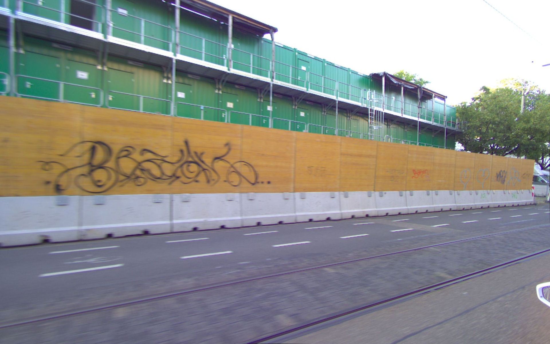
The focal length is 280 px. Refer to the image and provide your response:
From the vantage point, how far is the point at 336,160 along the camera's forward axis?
34.7 feet

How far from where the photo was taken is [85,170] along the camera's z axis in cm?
661

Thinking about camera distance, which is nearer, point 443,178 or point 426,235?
point 426,235

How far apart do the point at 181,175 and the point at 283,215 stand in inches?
137

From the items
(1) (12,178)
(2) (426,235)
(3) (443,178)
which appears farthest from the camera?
(3) (443,178)

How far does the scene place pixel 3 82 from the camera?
9410 millimetres

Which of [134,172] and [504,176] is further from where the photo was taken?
[504,176]

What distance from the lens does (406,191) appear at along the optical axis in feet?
42.1

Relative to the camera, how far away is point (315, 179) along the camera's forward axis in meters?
10.2

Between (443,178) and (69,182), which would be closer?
(69,182)

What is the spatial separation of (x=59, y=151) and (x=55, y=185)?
74cm

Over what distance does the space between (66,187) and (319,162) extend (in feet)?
24.3

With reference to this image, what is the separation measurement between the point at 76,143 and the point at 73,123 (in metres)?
0.42

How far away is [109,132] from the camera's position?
6.82 meters

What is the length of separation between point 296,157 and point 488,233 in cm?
593

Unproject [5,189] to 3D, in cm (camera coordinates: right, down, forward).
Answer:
(-567, 31, 588)

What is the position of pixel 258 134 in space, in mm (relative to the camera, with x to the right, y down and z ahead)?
(-578, -1218, 8904)

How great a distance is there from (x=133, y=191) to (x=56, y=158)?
5.68 feet

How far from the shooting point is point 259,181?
9.03 metres

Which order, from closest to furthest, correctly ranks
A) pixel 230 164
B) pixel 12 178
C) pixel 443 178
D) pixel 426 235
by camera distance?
1. pixel 12 178
2. pixel 426 235
3. pixel 230 164
4. pixel 443 178

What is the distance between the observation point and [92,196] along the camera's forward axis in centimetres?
666

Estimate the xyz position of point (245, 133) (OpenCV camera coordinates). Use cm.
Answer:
(-96, -121, 867)

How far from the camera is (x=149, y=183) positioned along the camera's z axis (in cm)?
738
